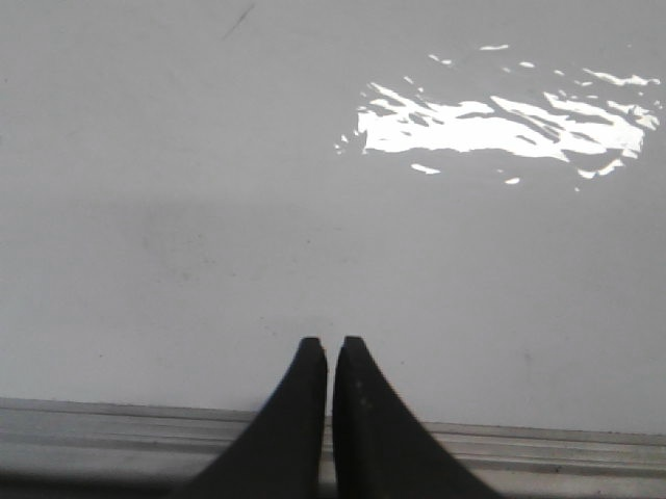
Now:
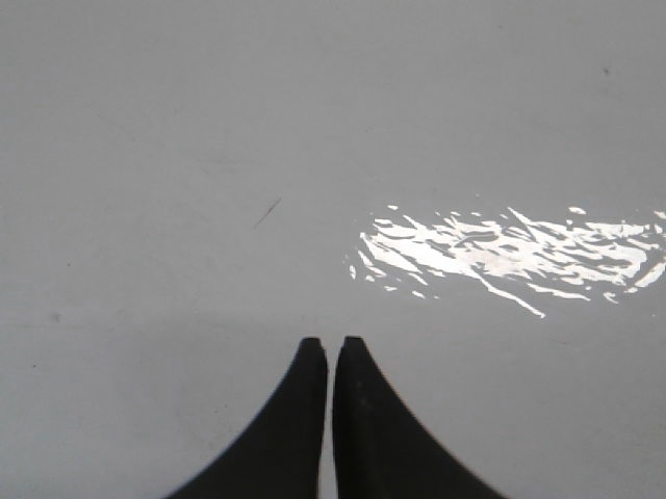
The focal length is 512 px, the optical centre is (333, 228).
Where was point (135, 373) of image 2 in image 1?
[94, 197]
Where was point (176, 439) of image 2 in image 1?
[145, 265]
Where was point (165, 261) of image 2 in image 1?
[120, 73]
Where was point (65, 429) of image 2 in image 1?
[19, 255]
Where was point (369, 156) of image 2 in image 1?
out of view
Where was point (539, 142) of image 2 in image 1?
out of view
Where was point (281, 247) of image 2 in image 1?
[256, 58]
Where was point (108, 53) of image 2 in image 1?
out of view
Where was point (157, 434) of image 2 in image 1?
[124, 260]
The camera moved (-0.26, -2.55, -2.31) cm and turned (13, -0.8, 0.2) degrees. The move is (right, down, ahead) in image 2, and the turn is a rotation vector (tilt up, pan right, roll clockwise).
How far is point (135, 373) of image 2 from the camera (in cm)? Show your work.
In image 1: (94, 197)
Lens distortion: small
Without the rotation = (94, 197) rotated by (-13, 0.8, -0.2) degrees = (100, 315)
Disparity in y = 315 - 373 = -58 px
Pixels from centre = 315 - 228 = 87 px
Depth = (focal length * move down - pixels from centre * move ahead) / disparity = (512 * (-2.55) - 87 * (-2.31)) / (-58) = (-1305.6 - (-200.97)) / (-58) = -1104.63 / (-58) = 19.0 cm
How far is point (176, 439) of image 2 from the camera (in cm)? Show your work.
In image 1: (145, 265)
Lens distortion: small
Without the rotation = (145, 265) rotated by (-13, 0.8, -0.2) degrees = (145, 386)
Disparity in y = 386 - 439 = -53 px
Pixels from centre = 386 - 228 = 158 px
Depth = (focal length * move down - pixels from centre * move ahead) / disparity = (512 * (-2.55) - 158 * (-2.31)) / (-53) = (-1305.6 - (-364.98)) / (-53) = -940.62 / (-53) = 17.7 cm
